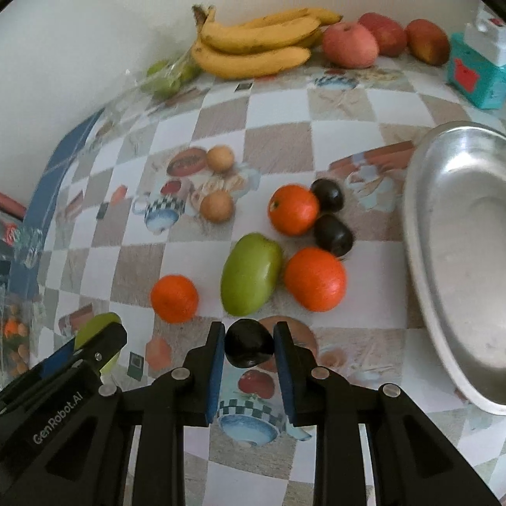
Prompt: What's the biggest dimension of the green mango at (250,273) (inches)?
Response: ~2.1 inches

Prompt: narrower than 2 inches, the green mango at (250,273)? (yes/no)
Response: yes

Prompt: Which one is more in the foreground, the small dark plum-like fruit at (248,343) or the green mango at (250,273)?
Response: the small dark plum-like fruit

